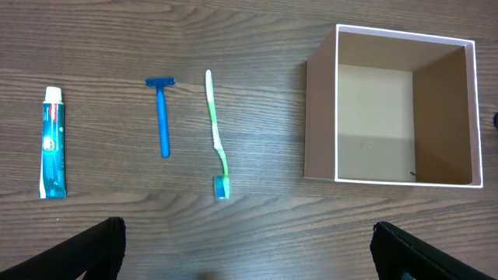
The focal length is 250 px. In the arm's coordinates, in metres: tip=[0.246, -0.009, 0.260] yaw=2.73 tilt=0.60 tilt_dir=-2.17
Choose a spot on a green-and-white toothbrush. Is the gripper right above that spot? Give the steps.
Green-and-white toothbrush: pixel (222, 179)
Spot straight below the gripper: (224, 188)
Error right in the image ≈ -0.003 m
Error up in the image ≈ 0.013 m
Image right, in the arm's axes = (cos(yaw), sin(yaw)) = (cos(2.73), sin(2.73)) = (-0.916, 0.400)
Image up, in the arm's axes = (-sin(yaw), cos(yaw)) = (-0.400, -0.916)
Move = error right · image right + error up · image up = -0.003 · (-0.916, 0.400) + 0.013 · (-0.400, -0.916) = (-0.002, -0.013) m
Target = tip + move = (0.246, -0.009) + (-0.002, -0.013) = (0.244, -0.022) m
Distance to move = √((-0.002)² + (-0.013)²) = 0.013 m
Lined up (within 0.02 m)? 0.013 < 0.02, so yes
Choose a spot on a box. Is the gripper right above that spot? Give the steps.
Box: pixel (393, 135)
Spot straight below the gripper: (224, 188)
Error right in the image ≈ 0.268 m
Error up in the image ≈ 0.083 m
Image right, in the arm's axes = (cos(yaw), sin(yaw)) = (cos(2.73), sin(2.73)) = (-0.916, 0.400)
Image up, in the arm's axes = (-sin(yaw), cos(yaw)) = (-0.400, -0.916)
Move = error right · image right + error up · image up = 0.268 · (-0.916, 0.400) + 0.083 · (-0.400, -0.916) = (-0.279, 0.031) m
Target = tip + move = (0.246, -0.009) + (-0.279, 0.031) = (-0.033, 0.022) m
Distance to move = √((-0.279)² + 0.031²) = 0.281 m
Lined up (within 0.02 m)? 0.281 ≥ 0.02, so no
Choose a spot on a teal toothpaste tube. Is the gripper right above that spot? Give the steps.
Teal toothpaste tube: pixel (52, 176)
Spot straight below the gripper: (224, 188)
Error right in the image ≈ -0.224 m
Error up in the image ≈ 0.013 m
Image right, in the arm's axes = (cos(yaw), sin(yaw)) = (cos(2.73), sin(2.73)) = (-0.916, 0.400)
Image up, in the arm's axes = (-sin(yaw), cos(yaw)) = (-0.400, -0.916)
Move = error right · image right + error up · image up = -0.224 · (-0.916, 0.400) + 0.013 · (-0.400, -0.916) = (0.200, -0.102) m
Target = tip + move = (0.246, -0.009) + (0.200, -0.102) = (0.446, -0.111) m
Distance to move = √(0.200² + (-0.102)²) = 0.225 m
Lined up (within 0.02 m)? 0.225 ≥ 0.02, so no
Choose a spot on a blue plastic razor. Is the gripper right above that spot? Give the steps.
Blue plastic razor: pixel (159, 82)
Spot straight below the gripper: (224, 188)
Error right in the image ≈ -0.096 m
Error up in the image ≈ 0.147 m
Image right, in the arm's axes = (cos(yaw), sin(yaw)) = (cos(2.73), sin(2.73)) = (-0.916, 0.400)
Image up, in the arm's axes = (-sin(yaw), cos(yaw)) = (-0.400, -0.916)
Move = error right · image right + error up · image up = -0.096 · (-0.916, 0.400) + 0.147 · (-0.400, -0.916) = (0.029, -0.173) m
Target = tip + move = (0.246, -0.009) + (0.029, -0.173) = (0.275, -0.182) m
Distance to move = √(0.029² + (-0.173)²) = 0.175 m
Lined up (within 0.02 m)? 0.175 ≥ 0.02, so no
